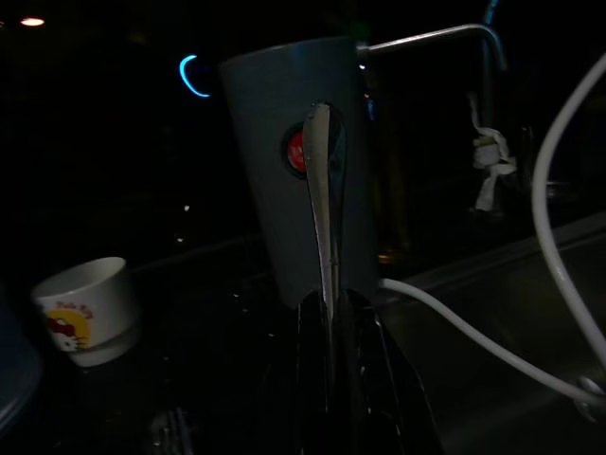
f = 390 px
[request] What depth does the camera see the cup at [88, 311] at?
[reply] 14 inches
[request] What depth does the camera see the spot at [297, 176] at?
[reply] 13 inches
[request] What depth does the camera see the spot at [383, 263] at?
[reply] 18 inches
